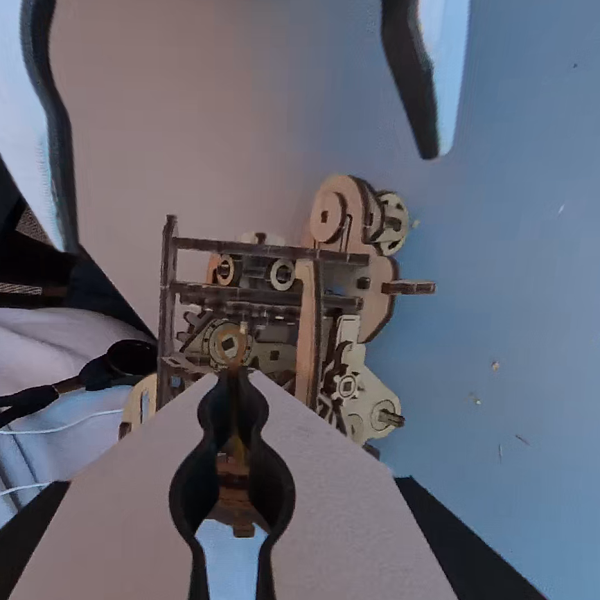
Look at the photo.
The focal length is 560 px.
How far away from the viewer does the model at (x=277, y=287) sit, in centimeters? 15.2 cm
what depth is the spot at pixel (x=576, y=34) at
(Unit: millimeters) 189 mm
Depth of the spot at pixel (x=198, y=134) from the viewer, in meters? 0.232 m
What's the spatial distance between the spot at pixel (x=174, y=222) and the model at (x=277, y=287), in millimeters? 34 mm
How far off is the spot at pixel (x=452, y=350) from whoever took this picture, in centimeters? 19.8 cm
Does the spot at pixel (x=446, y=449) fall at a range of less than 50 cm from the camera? Yes
